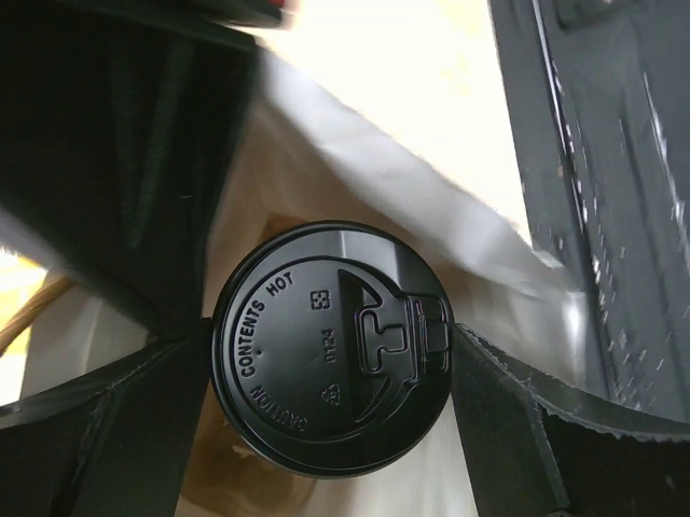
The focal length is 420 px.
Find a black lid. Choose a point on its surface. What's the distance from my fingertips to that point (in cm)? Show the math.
Where the fingertips would meet: at (328, 331), depth ≈ 14.8 cm
Black lid: at (314, 324), depth ≈ 14.0 cm
Ahead = object depth − fingertip depth = 14.0 − 14.8 = -0.8 cm
Right of the fingertips ≈ -0.4 cm
Down from the fingertips ≈ -0.3 cm
Distance = √(ahead² + right² + down²) = √((-0.8)² + (-0.4)² + (-0.3)²) = 0.9 cm
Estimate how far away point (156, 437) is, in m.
0.102
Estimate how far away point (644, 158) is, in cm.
32.2
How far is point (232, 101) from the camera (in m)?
0.097
